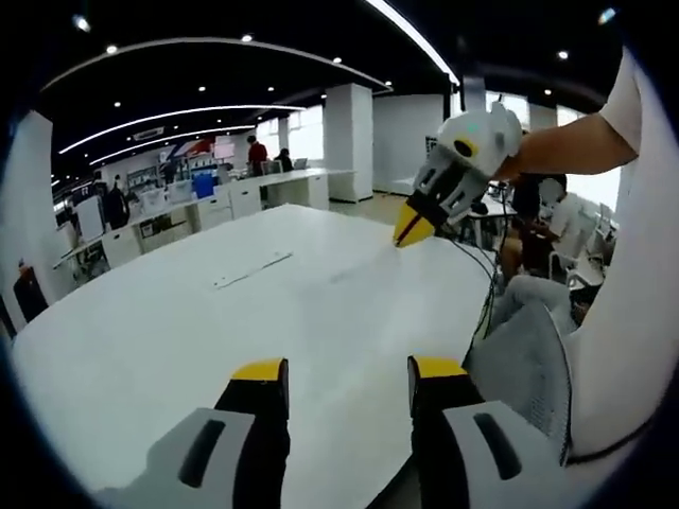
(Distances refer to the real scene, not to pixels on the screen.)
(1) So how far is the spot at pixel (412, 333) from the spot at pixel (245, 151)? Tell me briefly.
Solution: 727.4 centimetres or so.
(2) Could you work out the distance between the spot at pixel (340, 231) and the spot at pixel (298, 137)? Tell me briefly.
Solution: approx 588.3 centimetres
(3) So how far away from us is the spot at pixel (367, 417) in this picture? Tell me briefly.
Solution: Somewhere near 25.3 centimetres.
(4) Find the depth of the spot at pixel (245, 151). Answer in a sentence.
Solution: It's roughly 596.8 centimetres from the lens.
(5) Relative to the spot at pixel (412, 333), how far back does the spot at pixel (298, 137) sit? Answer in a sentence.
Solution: I'd say 524.6 centimetres.
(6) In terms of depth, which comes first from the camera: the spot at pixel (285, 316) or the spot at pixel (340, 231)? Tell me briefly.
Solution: The spot at pixel (285, 316), by the look of it.
